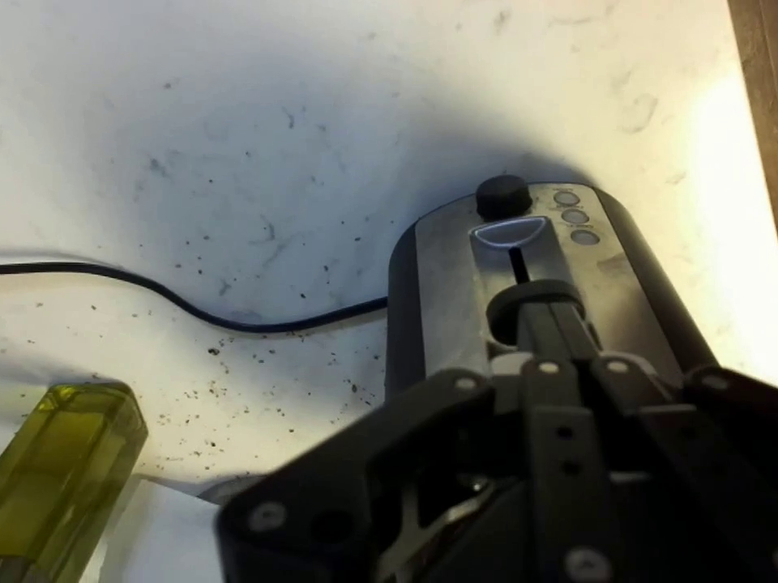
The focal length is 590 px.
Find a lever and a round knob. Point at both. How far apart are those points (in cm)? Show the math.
Lever: at (500, 313), depth ~ 22.2 cm
Round knob: at (504, 197), depth ~ 30.1 cm
Difference in the image plane ~ 5.7 cm
Depth difference = 30.1 - 22.2 = 7.9 cm
Distance = sqrt(difference in the image plane**2 + depth difference**2) = sqrt(5.7**2 + 7.9**2) = 9.7 cm
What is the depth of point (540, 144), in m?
0.337
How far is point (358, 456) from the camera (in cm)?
9.8
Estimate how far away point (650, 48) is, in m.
0.311
